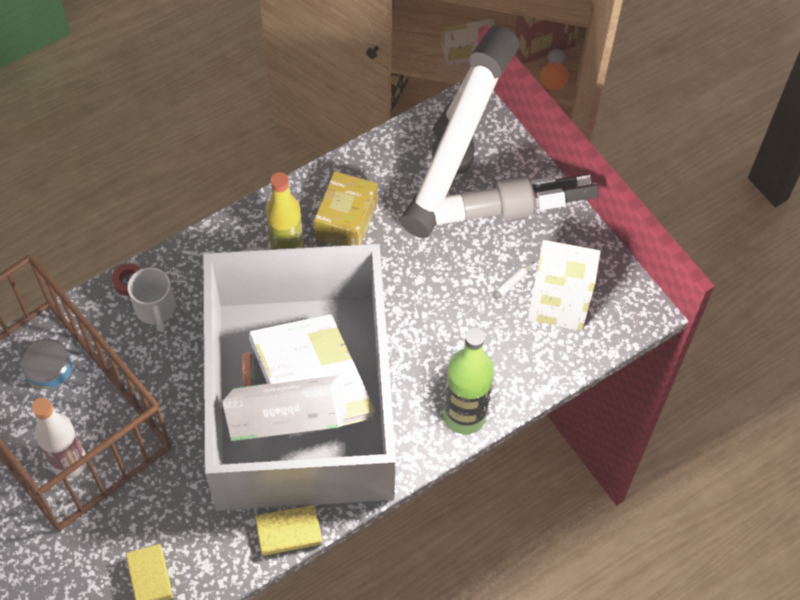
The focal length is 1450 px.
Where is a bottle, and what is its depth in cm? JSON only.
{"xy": [468, 386], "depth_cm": 232.7}
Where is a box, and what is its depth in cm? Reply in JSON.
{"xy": [346, 210], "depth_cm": 262.7}
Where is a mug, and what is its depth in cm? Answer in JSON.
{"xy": [152, 296], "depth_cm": 261.0}
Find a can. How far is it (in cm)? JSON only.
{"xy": [46, 363], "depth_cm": 251.0}
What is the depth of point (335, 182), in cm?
265.6
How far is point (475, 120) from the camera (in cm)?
247.3
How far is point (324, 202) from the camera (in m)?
2.635
